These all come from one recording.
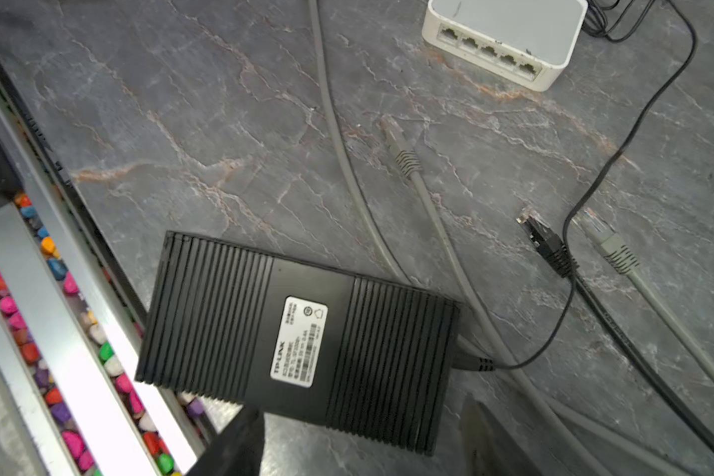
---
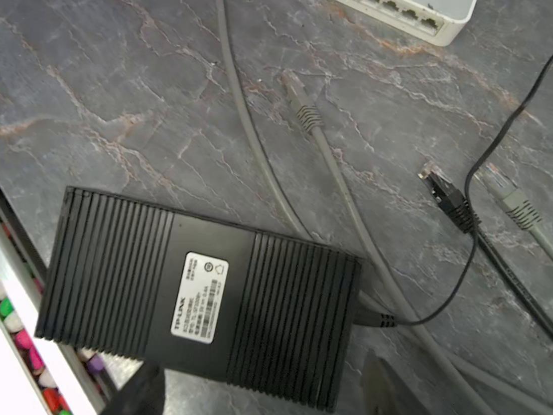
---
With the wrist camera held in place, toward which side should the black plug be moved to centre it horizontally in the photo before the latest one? left
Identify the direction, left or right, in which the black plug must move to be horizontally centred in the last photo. left
